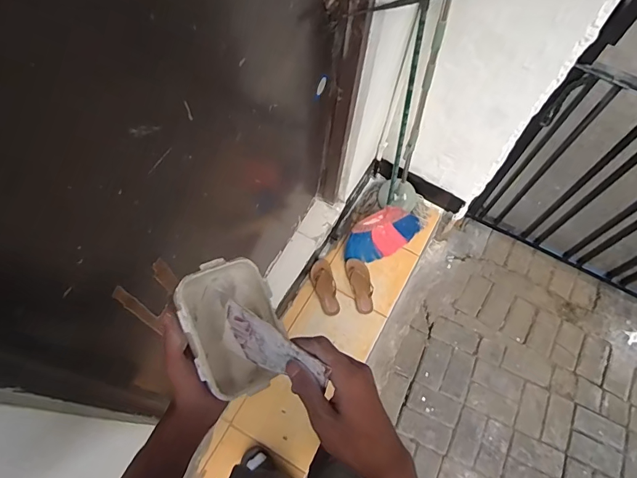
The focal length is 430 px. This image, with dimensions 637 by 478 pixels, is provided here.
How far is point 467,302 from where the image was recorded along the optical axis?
1.984 metres

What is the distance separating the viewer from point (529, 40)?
1082 mm

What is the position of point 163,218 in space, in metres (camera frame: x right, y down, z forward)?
(-0.255, -0.033, 0.702)

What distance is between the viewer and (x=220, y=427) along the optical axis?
1418 millimetres

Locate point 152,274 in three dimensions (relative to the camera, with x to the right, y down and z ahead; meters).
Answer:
(-0.287, 0.061, 0.738)

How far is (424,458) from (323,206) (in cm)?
106.7

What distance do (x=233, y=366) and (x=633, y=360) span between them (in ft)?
6.772

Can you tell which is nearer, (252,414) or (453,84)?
(453,84)

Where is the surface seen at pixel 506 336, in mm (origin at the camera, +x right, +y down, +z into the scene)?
(839, 434, 1908)

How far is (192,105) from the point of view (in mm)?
629

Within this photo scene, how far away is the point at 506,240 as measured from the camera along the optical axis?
213.6 centimetres

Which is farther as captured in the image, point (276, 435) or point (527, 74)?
point (276, 435)

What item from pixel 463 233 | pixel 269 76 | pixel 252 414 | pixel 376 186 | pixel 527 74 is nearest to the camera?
pixel 269 76

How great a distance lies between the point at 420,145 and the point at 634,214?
85.1 cm

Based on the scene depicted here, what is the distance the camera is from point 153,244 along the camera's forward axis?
70.8 centimetres

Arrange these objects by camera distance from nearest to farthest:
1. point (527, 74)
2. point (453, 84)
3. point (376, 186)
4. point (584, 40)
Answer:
point (584, 40)
point (527, 74)
point (453, 84)
point (376, 186)

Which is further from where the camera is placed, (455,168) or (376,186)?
(376,186)

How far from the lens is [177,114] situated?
60.6cm

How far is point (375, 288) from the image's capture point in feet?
5.499

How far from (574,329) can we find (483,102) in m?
1.231

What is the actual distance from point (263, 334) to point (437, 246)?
1.772 metres

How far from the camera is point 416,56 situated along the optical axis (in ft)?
4.034

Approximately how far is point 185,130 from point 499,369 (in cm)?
171.1
